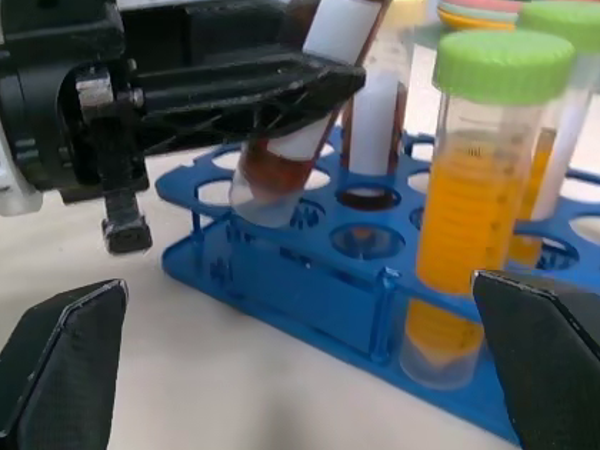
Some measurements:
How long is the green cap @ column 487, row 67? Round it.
Approximately 4 cm
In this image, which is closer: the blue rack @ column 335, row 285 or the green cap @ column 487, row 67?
The green cap
